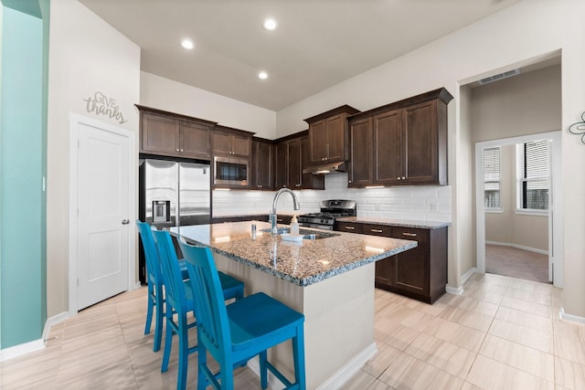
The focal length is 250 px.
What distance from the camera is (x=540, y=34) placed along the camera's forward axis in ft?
8.36

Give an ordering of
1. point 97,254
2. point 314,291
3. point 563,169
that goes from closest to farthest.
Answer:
point 314,291 → point 563,169 → point 97,254

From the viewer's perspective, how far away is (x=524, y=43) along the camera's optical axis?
2637 mm

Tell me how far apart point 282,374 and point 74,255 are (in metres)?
2.59

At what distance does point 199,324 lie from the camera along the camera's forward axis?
1319mm

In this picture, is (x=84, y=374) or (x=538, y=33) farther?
(x=538, y=33)

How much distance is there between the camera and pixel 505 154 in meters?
5.75

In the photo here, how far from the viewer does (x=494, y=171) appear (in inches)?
235

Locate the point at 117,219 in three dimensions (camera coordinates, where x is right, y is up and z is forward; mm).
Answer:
(-2198, -310, 3135)

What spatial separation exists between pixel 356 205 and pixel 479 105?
2.56 m

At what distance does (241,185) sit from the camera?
4.85m

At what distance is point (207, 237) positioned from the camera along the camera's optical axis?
1.93 meters

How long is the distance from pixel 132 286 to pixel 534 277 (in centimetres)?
574

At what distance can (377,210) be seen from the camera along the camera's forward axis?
3.91m

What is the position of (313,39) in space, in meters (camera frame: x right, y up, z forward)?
(0.28, 2.02, 3.25)

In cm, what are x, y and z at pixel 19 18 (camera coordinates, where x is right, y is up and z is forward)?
(-221, 143, 203)

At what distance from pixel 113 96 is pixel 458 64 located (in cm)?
430

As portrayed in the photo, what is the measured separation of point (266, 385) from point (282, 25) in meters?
3.53

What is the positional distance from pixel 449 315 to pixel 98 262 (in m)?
3.93

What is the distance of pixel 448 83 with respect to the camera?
316cm

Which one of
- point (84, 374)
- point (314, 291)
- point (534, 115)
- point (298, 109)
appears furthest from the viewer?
point (298, 109)

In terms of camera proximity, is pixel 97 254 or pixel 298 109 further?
pixel 298 109

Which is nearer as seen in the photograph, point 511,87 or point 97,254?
point 97,254
